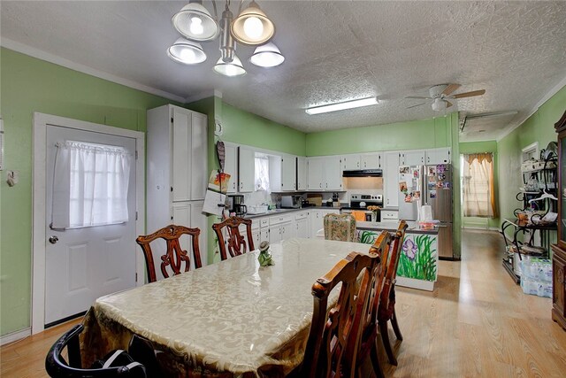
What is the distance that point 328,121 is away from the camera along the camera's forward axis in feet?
18.1

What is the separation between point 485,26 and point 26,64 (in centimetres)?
402

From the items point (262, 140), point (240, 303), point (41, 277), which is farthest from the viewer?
point (262, 140)

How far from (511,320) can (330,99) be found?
132 inches

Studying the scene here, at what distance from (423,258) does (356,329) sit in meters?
2.70

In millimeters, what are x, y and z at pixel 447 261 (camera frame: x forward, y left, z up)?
(4855, -2932, -1289)

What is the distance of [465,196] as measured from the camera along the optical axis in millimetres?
8008

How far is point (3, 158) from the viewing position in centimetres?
236

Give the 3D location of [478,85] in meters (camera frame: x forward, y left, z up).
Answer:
(3.51, -2.51, 1.33)

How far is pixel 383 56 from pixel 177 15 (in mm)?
2043

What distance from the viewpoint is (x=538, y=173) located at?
4.15m

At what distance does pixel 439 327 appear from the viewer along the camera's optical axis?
259 cm

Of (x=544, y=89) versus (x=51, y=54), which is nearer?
(x=51, y=54)

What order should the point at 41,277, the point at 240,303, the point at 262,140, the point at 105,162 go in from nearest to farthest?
1. the point at 240,303
2. the point at 41,277
3. the point at 105,162
4. the point at 262,140

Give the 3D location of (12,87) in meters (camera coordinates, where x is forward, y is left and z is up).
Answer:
(2.43, 2.40, 0.90)

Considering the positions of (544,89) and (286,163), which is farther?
(286,163)

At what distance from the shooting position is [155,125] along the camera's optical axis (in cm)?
342

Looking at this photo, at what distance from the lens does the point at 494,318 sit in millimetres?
2750

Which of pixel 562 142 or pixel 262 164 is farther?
pixel 262 164

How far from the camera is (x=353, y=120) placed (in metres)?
5.42

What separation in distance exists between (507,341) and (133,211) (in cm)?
402

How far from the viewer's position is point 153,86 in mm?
3482

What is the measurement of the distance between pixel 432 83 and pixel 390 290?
2726mm
